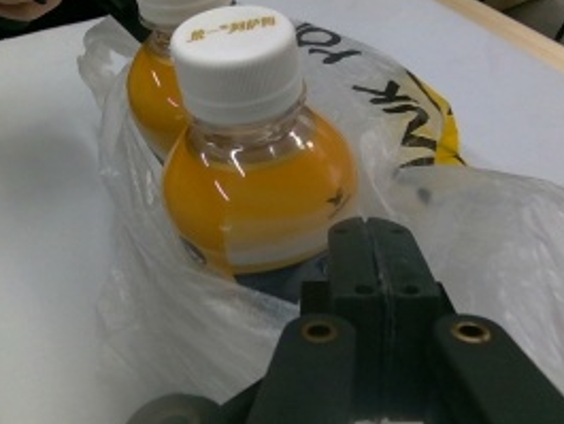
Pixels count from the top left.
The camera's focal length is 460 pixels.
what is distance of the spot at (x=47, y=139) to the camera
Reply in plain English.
Judging by eye, the spot at (x=47, y=139) is 37.2 centimeters from the camera.
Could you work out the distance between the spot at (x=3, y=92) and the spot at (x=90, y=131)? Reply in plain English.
Between the spot at (x=3, y=92) and the spot at (x=90, y=131), the distance is 11.3 centimeters.
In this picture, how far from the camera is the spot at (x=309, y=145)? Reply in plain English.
From where the picture was taken, the spot at (x=309, y=145) is about 11.6 centimeters away.
